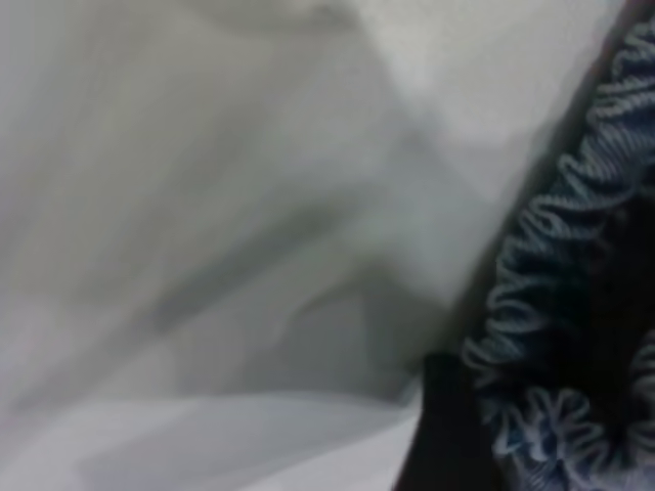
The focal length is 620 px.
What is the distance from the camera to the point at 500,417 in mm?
122

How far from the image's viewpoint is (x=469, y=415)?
0.10 meters

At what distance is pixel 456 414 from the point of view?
0.10 metres

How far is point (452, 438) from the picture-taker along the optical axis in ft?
0.30

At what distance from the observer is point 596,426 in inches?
4.77

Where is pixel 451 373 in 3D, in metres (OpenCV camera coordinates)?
(0.021, 0.022, 0.112)

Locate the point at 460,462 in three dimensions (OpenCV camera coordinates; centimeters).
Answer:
(1.7, 2.9, 8.6)

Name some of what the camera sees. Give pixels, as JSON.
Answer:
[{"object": "ruffled waistband", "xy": [552, 307]}]

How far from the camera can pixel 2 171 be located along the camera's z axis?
87 millimetres

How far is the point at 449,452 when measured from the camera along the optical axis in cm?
8.8

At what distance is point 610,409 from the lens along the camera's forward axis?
12.5 centimetres
